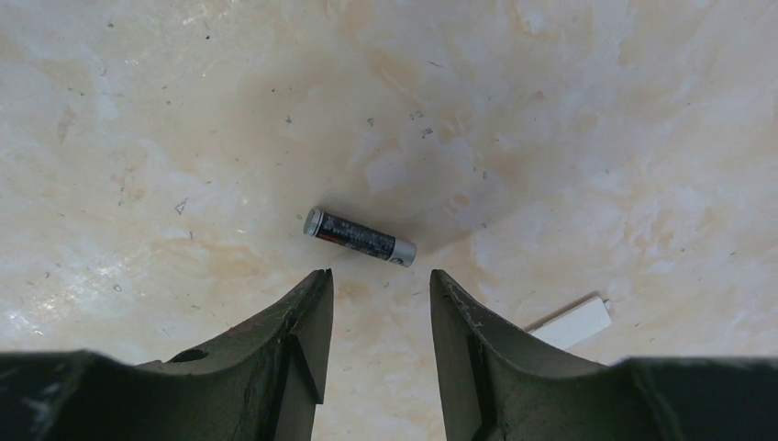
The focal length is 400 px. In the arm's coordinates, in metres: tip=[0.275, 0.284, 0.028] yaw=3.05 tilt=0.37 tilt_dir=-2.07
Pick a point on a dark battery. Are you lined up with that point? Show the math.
Dark battery: pixel (327, 227)
Spot straight below the gripper: (374, 258)
Gap right in the picture: about -0.018 m
Gap up in the picture: about 0.019 m
Picture right, in the arm's axes = (cos(yaw), sin(yaw)) = (cos(3.05), sin(3.05)) = (-0.996, 0.091)
Picture up, in the arm's axes = (-sin(yaw), cos(yaw)) = (-0.091, -0.996)
Move = gap right * picture right + gap up * picture up = -0.018 * (-0.996, 0.091) + 0.019 * (-0.091, -0.996) = (0.016, -0.021) m
Target = tip + move = (0.275, 0.284) + (0.016, -0.021) = (0.291, 0.263) m
Distance to move = sqrt(0.016^2 + (-0.021)^2) = 0.026 m
Lined up (within 0.02 m)? 0.026 >= 0.02, so no
